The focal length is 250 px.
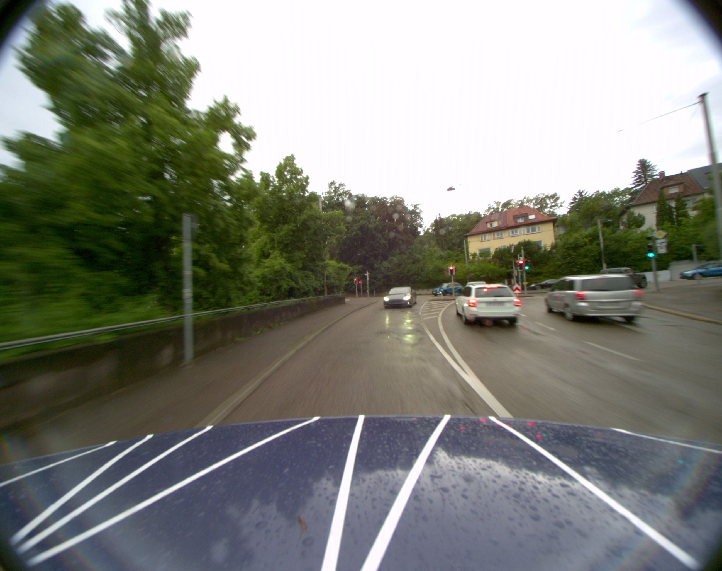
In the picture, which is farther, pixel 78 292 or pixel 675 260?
pixel 675 260

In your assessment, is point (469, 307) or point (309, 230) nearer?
point (469, 307)

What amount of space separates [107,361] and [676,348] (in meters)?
11.8

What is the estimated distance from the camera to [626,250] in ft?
114

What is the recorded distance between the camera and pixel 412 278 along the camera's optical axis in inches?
1855

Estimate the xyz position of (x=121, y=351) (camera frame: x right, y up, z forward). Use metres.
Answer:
(-3.72, -0.97, 3.91)

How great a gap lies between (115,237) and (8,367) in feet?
16.9

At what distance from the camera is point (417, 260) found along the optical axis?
52820 millimetres

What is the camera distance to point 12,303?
3.89 m

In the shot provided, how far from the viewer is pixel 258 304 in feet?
43.2

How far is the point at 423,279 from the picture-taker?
45980mm

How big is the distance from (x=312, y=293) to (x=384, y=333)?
35.1 feet

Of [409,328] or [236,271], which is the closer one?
[236,271]

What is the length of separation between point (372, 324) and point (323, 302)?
6.90 metres

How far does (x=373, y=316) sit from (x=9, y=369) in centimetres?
1224

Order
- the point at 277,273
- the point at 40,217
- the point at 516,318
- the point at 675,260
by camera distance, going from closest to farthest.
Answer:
the point at 40,217 < the point at 516,318 < the point at 277,273 < the point at 675,260

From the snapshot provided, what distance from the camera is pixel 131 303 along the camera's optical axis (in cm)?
602

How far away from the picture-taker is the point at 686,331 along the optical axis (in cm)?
778

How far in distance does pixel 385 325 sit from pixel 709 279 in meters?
36.3

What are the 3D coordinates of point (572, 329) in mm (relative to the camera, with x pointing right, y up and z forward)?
(7198, -1425, 8690)

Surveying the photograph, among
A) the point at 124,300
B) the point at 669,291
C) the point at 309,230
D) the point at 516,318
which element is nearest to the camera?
the point at 124,300

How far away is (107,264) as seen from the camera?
5.93m

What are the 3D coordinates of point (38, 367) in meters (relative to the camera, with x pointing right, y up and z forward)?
(-3.92, -0.96, 3.06)
